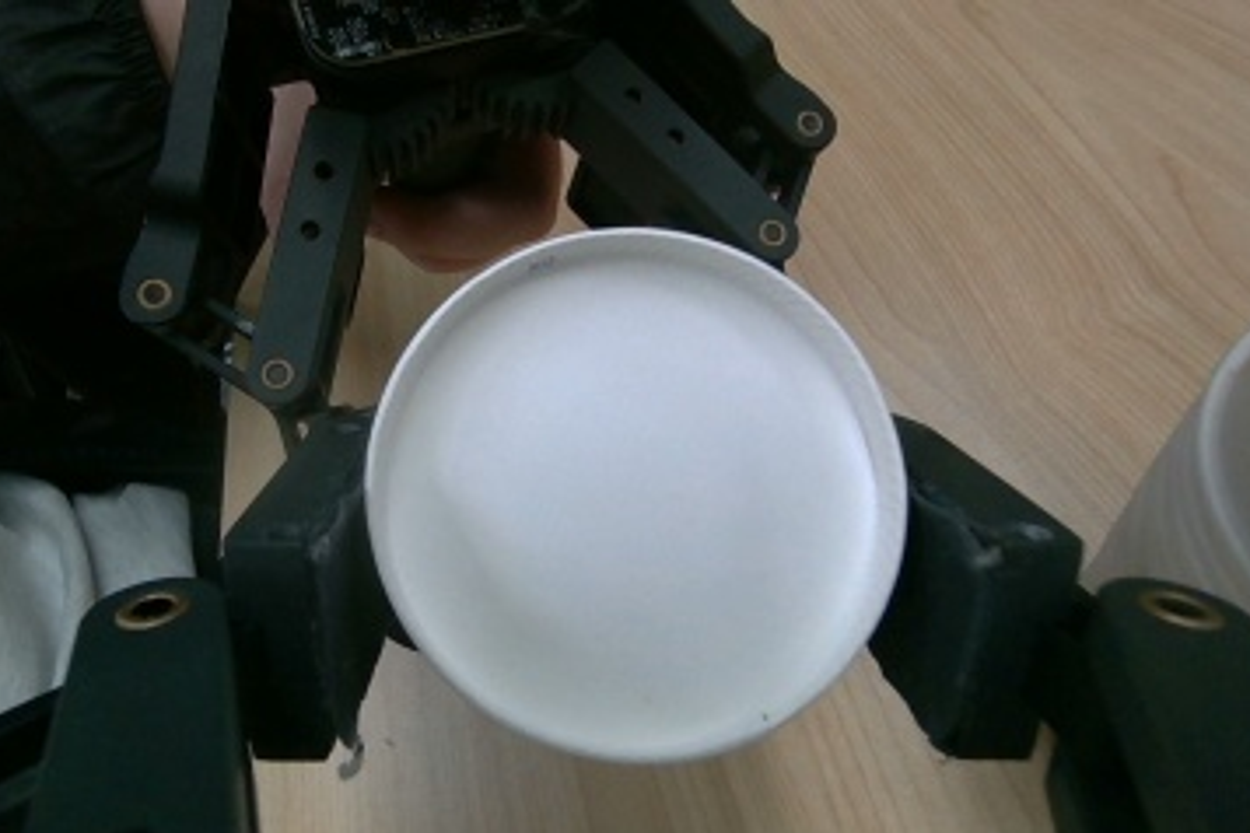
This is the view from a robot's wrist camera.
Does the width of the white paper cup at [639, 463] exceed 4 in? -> nope
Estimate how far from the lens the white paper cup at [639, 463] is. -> 8.0 cm
